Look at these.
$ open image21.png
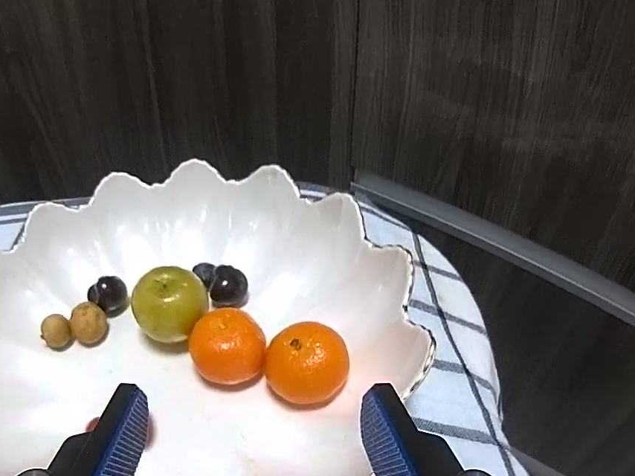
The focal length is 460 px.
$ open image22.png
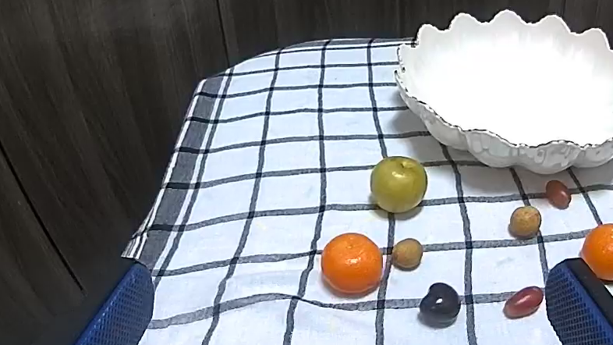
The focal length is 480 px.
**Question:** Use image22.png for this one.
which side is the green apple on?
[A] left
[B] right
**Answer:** [B] right

